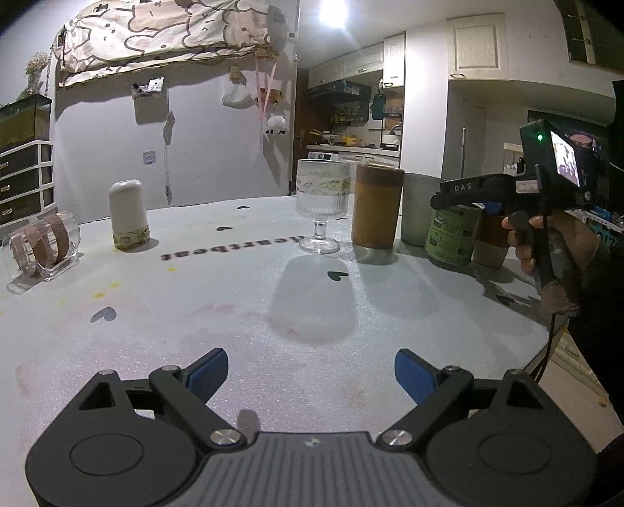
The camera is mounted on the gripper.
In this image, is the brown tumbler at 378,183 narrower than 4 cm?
no
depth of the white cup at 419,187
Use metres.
0.403 m
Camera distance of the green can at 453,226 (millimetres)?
334 mm
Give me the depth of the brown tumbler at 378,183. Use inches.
14.8 in
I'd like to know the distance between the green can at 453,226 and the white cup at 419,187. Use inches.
4.0 in
